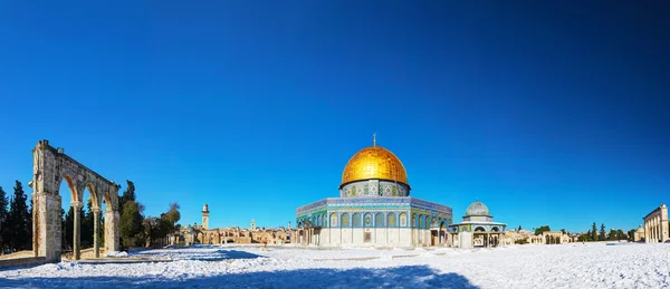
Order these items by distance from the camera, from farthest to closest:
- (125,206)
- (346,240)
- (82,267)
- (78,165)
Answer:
(346,240) → (125,206) → (78,165) → (82,267)

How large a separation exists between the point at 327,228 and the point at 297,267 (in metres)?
24.9

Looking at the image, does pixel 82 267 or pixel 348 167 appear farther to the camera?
pixel 348 167

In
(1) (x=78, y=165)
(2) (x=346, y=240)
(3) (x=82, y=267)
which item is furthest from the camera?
(2) (x=346, y=240)

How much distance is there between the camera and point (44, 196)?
57.4 feet

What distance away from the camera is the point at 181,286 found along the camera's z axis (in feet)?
39.9

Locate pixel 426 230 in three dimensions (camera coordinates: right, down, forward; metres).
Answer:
(8.45, 7.98, 44.53)

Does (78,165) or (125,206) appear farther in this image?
(125,206)

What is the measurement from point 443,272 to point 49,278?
36.5ft

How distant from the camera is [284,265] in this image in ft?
61.6

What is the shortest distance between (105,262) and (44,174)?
425 cm

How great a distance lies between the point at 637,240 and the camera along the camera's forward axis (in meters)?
51.5

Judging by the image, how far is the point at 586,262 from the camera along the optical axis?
13.4m

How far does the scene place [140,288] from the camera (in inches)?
458

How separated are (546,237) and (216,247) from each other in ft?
149

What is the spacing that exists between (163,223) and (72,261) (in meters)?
24.4

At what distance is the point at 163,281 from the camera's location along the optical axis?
42.4 ft

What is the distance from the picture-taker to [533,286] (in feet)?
33.6

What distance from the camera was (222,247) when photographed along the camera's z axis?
48969 mm

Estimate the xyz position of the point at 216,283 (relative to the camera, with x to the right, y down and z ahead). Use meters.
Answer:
(-3.15, 3.70, 12.70)

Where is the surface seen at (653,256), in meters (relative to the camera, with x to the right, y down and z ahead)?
(9.70, 3.40, 14.59)

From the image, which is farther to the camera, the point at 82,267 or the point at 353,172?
the point at 353,172

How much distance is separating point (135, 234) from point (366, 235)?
18.7 metres
